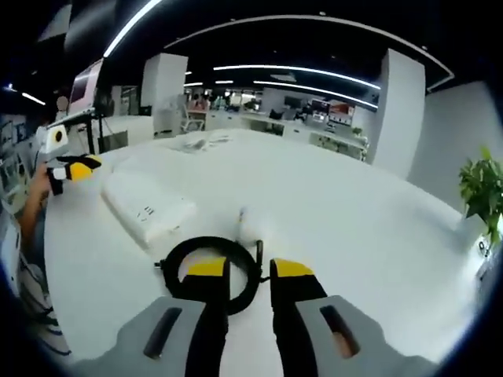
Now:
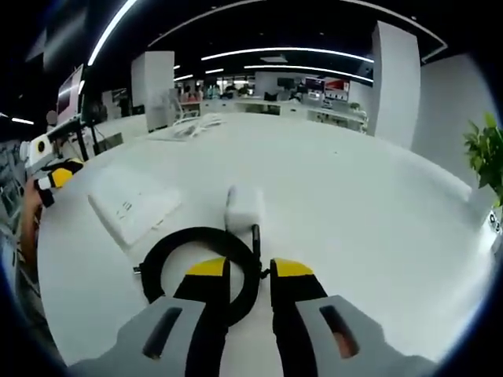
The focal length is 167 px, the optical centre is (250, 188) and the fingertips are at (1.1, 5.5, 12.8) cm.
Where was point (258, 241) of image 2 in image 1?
[260, 253]
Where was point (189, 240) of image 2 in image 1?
[203, 246]
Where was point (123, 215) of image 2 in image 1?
[145, 218]
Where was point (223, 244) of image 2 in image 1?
[231, 252]
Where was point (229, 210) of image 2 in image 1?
[241, 226]
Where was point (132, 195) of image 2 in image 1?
[150, 200]
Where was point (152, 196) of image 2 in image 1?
[169, 204]
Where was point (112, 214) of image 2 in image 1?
[132, 215]
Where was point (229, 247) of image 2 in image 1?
[236, 255]
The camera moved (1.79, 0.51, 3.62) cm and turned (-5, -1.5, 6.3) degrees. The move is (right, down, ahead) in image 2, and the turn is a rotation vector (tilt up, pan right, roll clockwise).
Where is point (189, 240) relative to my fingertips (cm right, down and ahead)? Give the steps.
Match in image 1: (203, 246)
Lens distortion: too large to triangulate
Estimated depth ≈ 14.2 cm
Right of the camera ≈ -5.7 cm
Down from the camera ≈ 4.9 cm
Offset = (right, down, depth) - fingertips = (-5.7, 4.9, 14.2) - (1.1, 5.5, 12.8) = (-6.8, -0.6, 1.4) cm
Would the fingertips close on that exact spot? no
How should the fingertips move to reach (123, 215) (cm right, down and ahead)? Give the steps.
Match in image 1: (145, 218)
Lens distortion: too large to triangulate
Estimated depth ≈ 13.9 cm
Right of the camera ≈ -13.5 cm
Down from the camera ≈ 2.9 cm
Offset = (right, down, depth) - fingertips = (-13.5, 2.9, 13.9) - (1.1, 5.5, 12.8) = (-14.6, -2.6, 1.1) cm
Would the fingertips close on that exact spot? no
